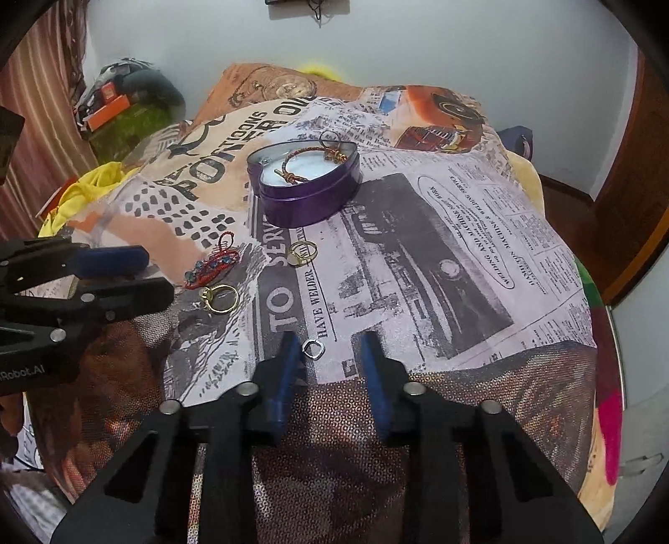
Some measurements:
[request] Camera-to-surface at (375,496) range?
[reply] 2.8 in from the camera.
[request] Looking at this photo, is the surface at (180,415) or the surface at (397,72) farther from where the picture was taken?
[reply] Probably the surface at (397,72).
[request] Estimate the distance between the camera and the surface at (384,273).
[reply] It's about 5.8 in away.
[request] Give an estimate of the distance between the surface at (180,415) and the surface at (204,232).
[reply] Best guess: 6.2 in.
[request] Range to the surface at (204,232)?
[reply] Depth: 7.3 in.
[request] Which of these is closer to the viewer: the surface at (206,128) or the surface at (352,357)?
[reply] The surface at (352,357).
